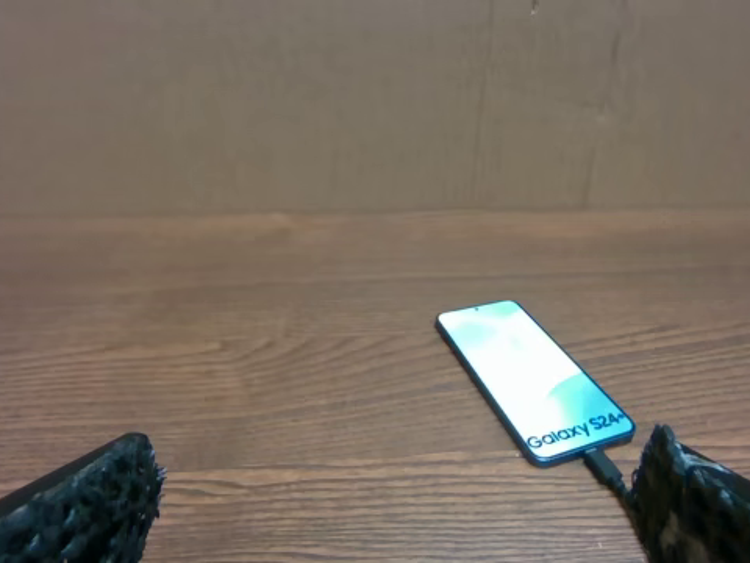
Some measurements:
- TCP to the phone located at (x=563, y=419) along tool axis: 177 millimeters
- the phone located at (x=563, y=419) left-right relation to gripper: Right
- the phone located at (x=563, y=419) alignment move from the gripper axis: 99 millimeters to the right; 144 millimeters down
